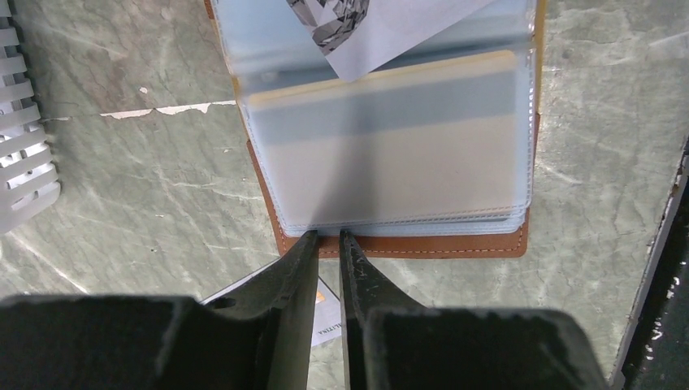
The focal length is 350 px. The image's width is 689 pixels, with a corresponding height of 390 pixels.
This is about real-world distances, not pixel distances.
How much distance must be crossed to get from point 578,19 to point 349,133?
0.078 meters

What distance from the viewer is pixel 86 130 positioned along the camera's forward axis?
0.151 m

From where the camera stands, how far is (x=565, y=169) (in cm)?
12.6

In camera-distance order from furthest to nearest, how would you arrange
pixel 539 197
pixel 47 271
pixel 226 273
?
pixel 47 271
pixel 226 273
pixel 539 197

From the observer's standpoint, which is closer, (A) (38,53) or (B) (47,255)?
(A) (38,53)

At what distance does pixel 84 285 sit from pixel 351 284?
19.0 centimetres

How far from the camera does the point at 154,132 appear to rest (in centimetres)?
14.6

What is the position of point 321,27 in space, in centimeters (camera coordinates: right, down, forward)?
(-0.6, -4.9, 10.0)

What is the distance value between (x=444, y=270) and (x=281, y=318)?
10.5 cm

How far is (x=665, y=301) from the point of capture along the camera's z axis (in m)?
0.143

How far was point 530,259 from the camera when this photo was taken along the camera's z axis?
14.5cm

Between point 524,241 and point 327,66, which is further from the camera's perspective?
point 524,241

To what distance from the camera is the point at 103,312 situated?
33 millimetres

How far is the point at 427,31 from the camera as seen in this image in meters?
0.099

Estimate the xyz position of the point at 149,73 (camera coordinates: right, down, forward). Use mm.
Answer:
(-75, -48, 135)

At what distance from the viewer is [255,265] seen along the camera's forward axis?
0.560ft

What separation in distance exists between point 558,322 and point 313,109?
0.325 ft

